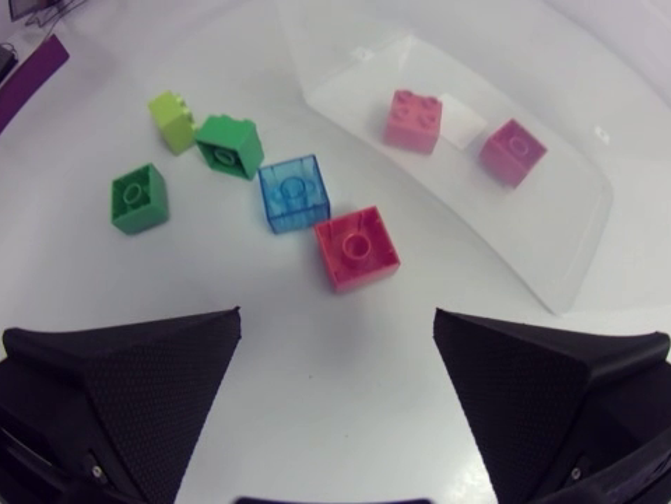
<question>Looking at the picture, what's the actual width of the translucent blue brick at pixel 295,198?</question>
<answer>31 millimetres</answer>
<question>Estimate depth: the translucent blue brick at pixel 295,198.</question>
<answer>158 millimetres</answer>
